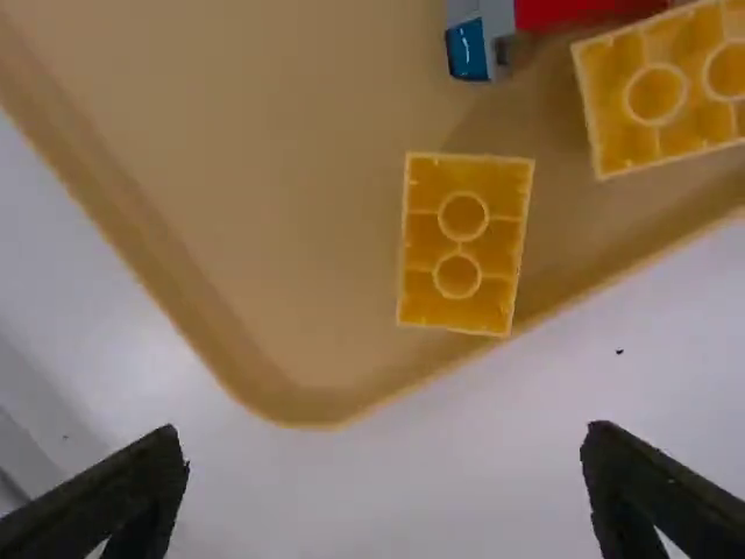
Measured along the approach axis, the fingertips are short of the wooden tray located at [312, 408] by 63 millimeters.
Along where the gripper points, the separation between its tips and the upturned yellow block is 48 millimeters.
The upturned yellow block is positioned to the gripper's right.
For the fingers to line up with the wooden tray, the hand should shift 27 millimeters to the left.
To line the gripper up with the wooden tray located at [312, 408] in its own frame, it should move 27 millimeters to the left and 45 millimeters down.
